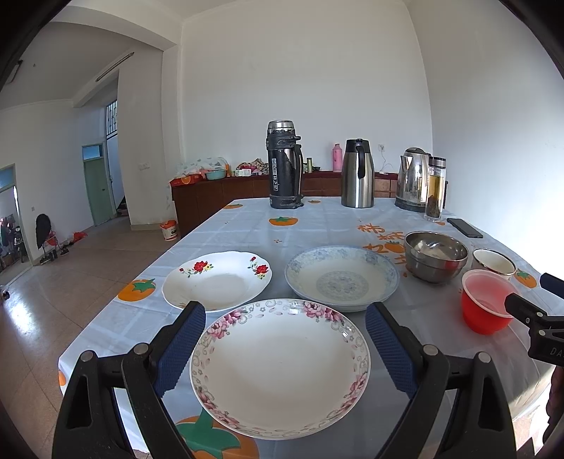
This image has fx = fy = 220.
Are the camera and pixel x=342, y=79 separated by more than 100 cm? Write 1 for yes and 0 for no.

1

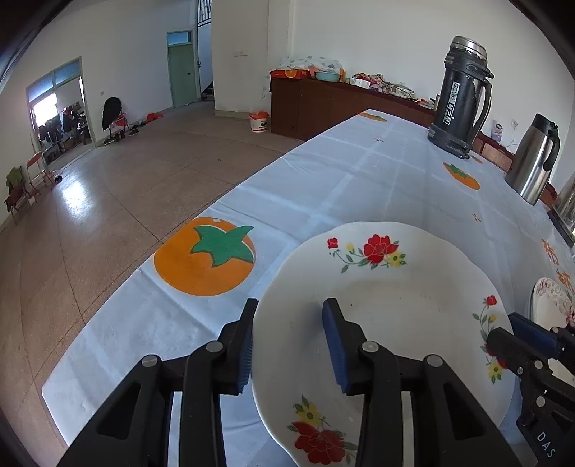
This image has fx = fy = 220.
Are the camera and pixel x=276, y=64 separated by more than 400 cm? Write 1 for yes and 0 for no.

0

